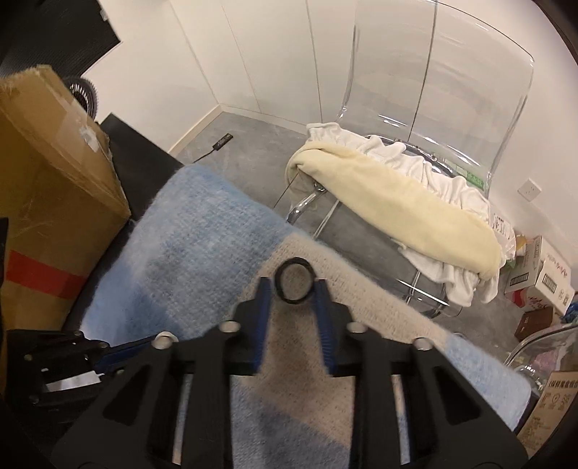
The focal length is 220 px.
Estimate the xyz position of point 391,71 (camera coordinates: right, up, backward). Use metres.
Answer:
(0.299, 0.458, -0.482)

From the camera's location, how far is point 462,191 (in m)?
0.410

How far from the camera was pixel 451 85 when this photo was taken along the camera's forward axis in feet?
1.399

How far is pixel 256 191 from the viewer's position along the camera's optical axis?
1102 mm

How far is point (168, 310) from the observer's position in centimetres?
13.1

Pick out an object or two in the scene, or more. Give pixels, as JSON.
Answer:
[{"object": "small black ring", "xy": [293, 281]}, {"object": "clear plastic chair", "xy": [434, 108]}]

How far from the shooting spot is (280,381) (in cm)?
10.4

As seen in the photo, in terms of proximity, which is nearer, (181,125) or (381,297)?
(381,297)

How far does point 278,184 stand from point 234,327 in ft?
3.452

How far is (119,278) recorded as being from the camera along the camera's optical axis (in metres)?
0.150

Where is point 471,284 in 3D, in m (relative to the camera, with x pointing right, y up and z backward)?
(0.356, -0.111, -0.318)

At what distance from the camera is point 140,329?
0.421 ft

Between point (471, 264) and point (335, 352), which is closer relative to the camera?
point (335, 352)

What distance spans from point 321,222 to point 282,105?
25.85 inches

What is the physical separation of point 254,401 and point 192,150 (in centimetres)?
150.7

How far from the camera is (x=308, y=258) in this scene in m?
0.130

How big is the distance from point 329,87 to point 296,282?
89.9cm

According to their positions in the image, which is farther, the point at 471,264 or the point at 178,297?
the point at 471,264
